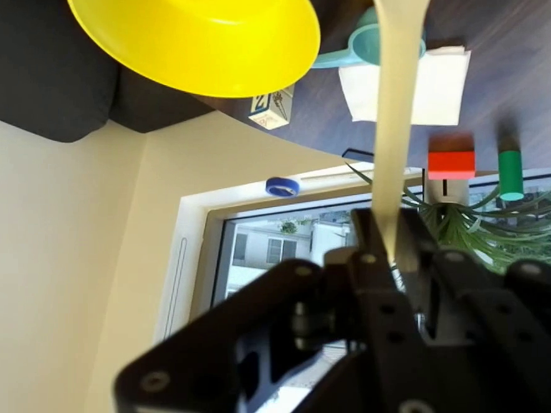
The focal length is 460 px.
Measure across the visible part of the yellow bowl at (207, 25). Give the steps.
Physical span ≈ 17.4 cm
Edge pixels: (85, 30), (318, 30)
Span in pixels = 318 - 85 = 233 px
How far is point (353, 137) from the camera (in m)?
0.613
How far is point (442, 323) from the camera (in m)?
0.122
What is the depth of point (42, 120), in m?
1.433
